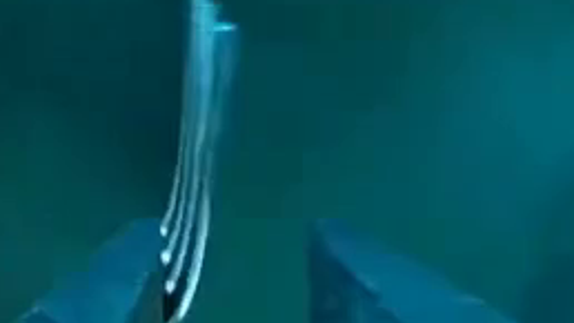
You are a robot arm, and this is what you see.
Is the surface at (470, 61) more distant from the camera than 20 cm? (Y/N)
N
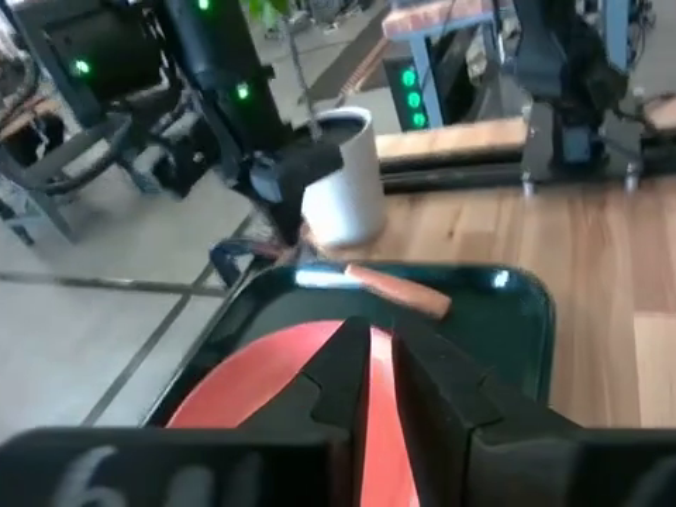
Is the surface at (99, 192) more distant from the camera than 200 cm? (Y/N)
Y
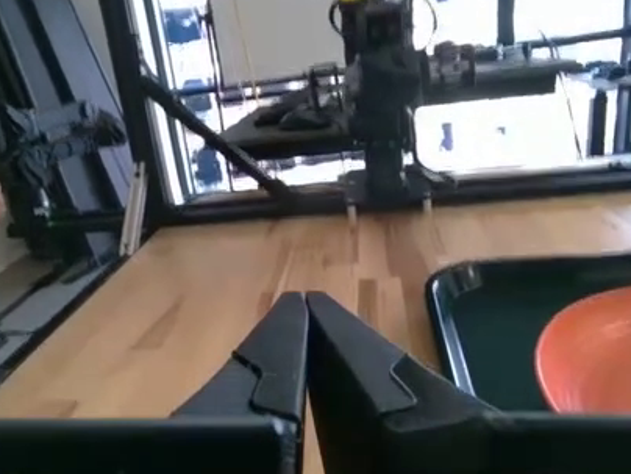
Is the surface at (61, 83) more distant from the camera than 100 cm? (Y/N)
Y
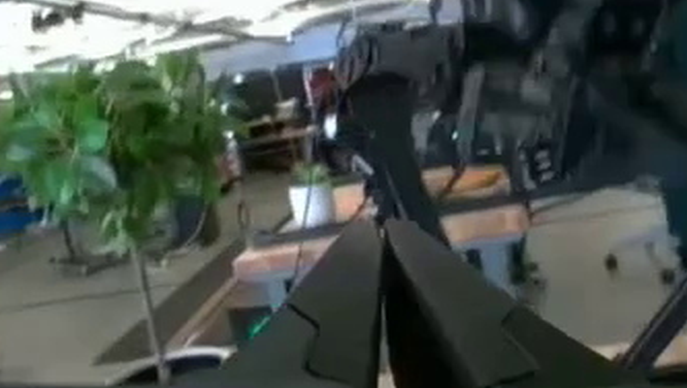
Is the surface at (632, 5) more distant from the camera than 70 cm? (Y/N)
N
